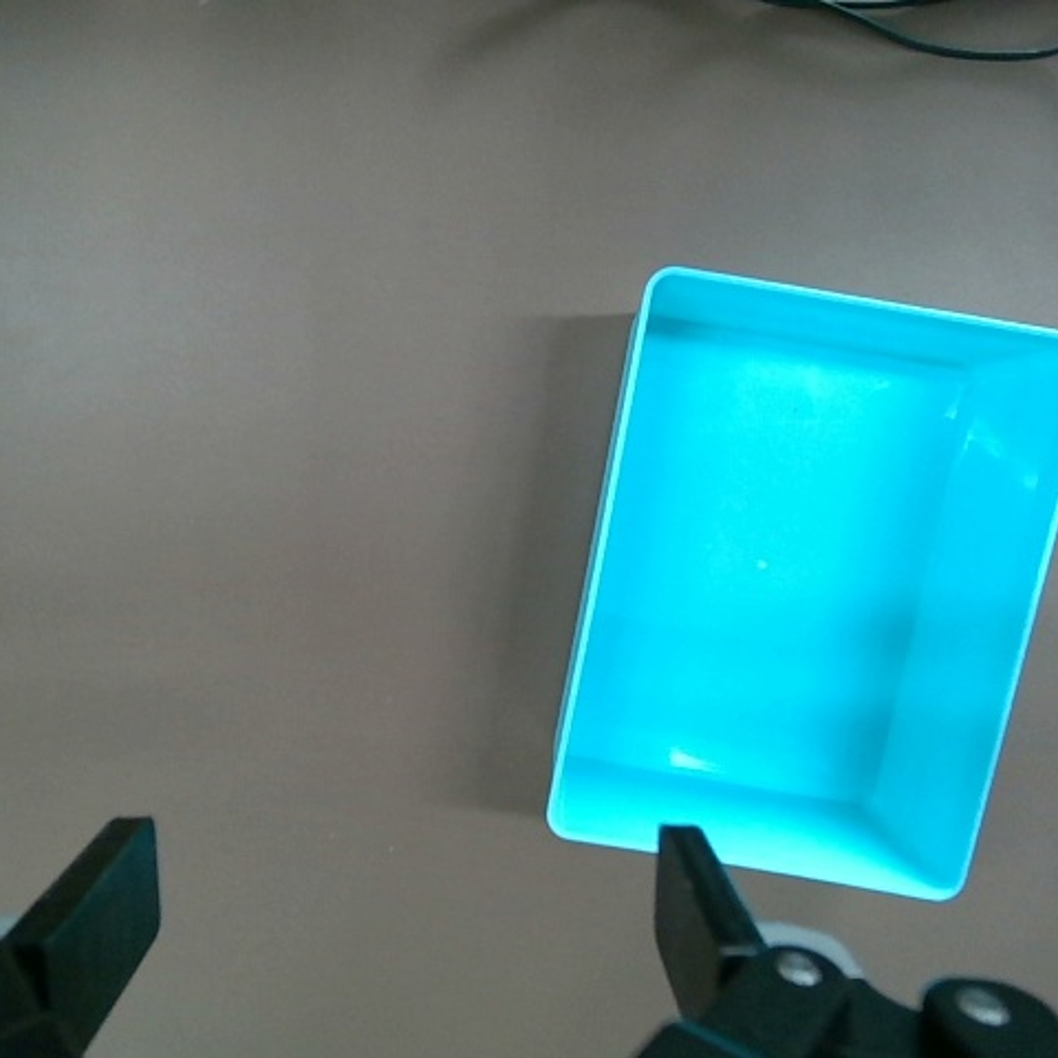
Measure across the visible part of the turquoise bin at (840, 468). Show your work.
Real size ≈ 32.1 cm
Edges: (768, 868), (874, 301)
Size in pixels = √((874 − 768)² + (868 − 301)²) = 577 px
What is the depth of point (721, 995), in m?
0.102
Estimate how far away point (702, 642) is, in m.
0.570
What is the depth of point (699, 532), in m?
0.560
